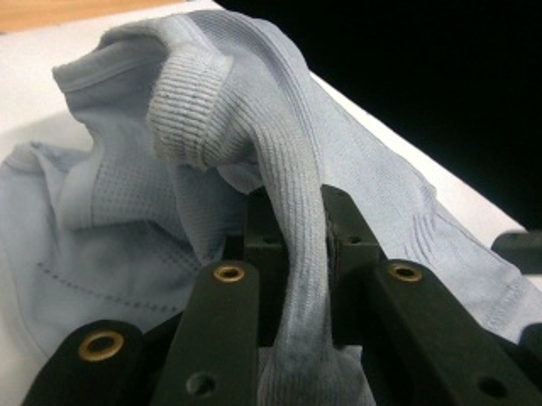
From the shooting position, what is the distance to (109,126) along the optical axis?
17.2 centimetres

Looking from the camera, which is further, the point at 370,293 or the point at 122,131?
the point at 122,131

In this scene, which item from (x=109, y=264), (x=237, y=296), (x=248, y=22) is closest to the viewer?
(x=237, y=296)

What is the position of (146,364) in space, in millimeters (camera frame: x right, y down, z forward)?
(-21, 27, 59)

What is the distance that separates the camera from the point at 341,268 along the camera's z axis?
0.265ft

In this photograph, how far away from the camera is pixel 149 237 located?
0.202m

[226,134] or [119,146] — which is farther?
[119,146]

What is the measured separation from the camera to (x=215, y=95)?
3.45 inches

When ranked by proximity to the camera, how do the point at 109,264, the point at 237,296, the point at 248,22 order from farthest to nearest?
the point at 109,264 → the point at 248,22 → the point at 237,296

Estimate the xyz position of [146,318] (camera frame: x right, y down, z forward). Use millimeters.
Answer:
(-66, 61, 191)

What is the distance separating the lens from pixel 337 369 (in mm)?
80

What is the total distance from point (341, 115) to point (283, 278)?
4.25 inches

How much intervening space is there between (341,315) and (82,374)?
5.3 cm

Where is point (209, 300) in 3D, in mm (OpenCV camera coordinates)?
(-11, 17, 65)

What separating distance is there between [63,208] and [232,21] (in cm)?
13.5

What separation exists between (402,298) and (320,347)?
0.022 metres

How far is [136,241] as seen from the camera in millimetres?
202

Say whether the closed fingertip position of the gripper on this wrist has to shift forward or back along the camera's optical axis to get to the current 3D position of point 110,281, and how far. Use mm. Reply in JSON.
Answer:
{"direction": "forward", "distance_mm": 81}

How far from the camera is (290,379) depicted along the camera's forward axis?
0.252ft

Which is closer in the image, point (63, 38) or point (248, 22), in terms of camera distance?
point (248, 22)

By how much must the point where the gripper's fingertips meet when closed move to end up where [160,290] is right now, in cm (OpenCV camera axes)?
(-6.8, 4.1, 8.6)

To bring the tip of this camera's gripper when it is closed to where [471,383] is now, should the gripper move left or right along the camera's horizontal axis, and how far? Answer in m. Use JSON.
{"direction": "right", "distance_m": 0.019}

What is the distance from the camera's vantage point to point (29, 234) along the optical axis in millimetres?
194

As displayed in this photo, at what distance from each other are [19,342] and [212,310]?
162 millimetres

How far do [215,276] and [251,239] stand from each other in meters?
0.015

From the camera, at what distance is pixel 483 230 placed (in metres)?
0.358

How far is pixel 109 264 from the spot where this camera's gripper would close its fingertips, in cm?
13.0
